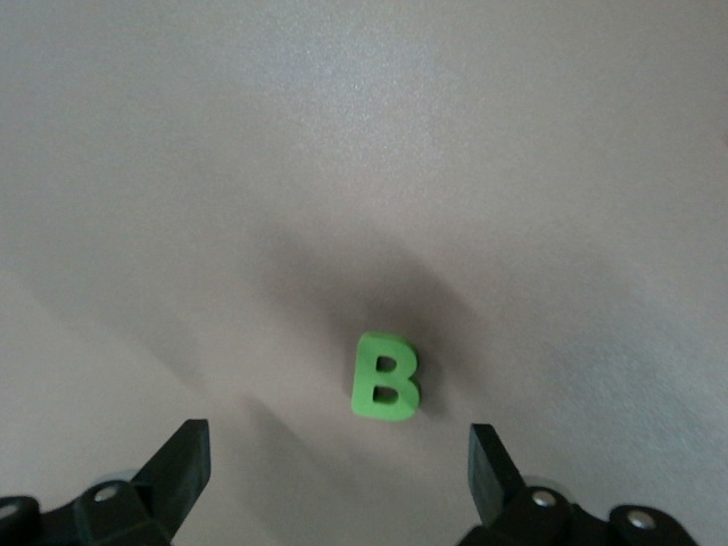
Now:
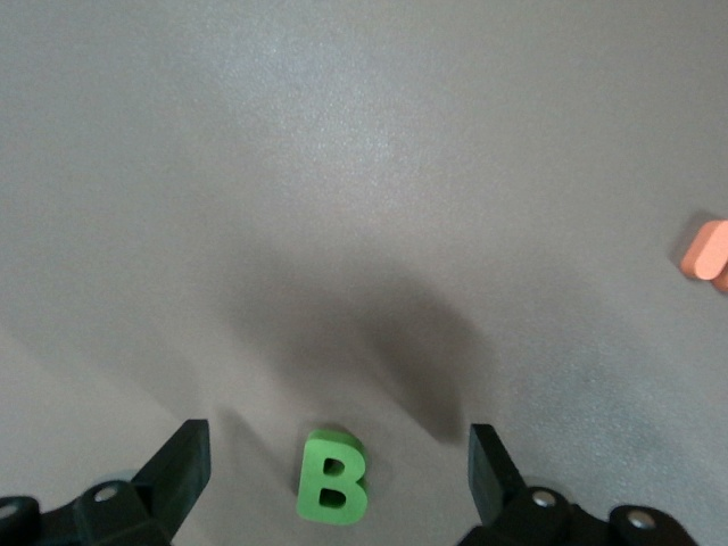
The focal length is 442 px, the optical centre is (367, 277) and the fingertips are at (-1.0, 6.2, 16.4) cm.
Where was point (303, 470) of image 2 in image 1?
[357, 368]
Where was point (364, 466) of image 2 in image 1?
[415, 363]
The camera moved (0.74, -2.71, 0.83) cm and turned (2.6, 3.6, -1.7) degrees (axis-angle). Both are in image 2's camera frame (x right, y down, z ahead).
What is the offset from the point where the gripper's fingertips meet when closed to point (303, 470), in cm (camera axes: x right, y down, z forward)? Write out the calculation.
Same point in image 1: (357, 368)
Lens distortion: small
Without the rotation = (357, 368) rotated by (-2.6, -3.6, 1.7) degrees = (326, 389)
Parallax in y = 389 - 470 = -81 px
Pixels from centre = 389 - 277 = 112 px
Depth = (focal length * move down - pixels from centre * move ahead) / parallax = (442 * (-2.71) - 112 * 0.83) / (-81) = (-1197.82 - 92.96) / (-81) = -1290.78 / (-81) = 15.9 cm
Right of the camera = (x - centre x) * depth / focal length = (303 - 367) * 15.9 / 442 = -2.3 cm
Down from the camera = (y - centre y) * depth / focal length = (470 - 277) * 15.9 / 442 = 6.9 cm
Offset = (right, down, depth) - fingertips = (-2.3, 6.9, 15.9) - (-1.0, 6.2, 16.4) = (-1.3, 0.7, -0.5) cm
Between the fingers? yes
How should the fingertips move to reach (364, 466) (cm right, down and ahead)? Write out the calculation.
Same point in image 1: (415, 363)
Lens distortion: small
Without the rotation = (415, 363) rotated by (-2.6, -3.6, 1.7) degrees = (385, 385)
Parallax in y = 385 - 466 = -81 px
Pixels from centre = 385 - 277 = 108 px
Depth = (focal length * move down - pixels from centre * move ahead) / parallax = (442 * (-2.71) - 108 * 0.83) / (-81) = (-1197.82 - 89.64) / (-81) = -1287.46 / (-81) = 15.9 cm
Right of the camera = (x - centre x) * depth / focal length = (364 - 367) * 15.9 / 442 = -0.1 cm
Down from the camera = (y - centre y) * depth / focal length = (466 - 277) * 15.9 / 442 = 6.8 cm
Offset = (right, down, depth) - fingertips = (-0.1, 6.8, 15.9) - (-1.0, 6.2, 16.4) = (0.9, 0.6, -0.5) cm
Between the fingers? yes
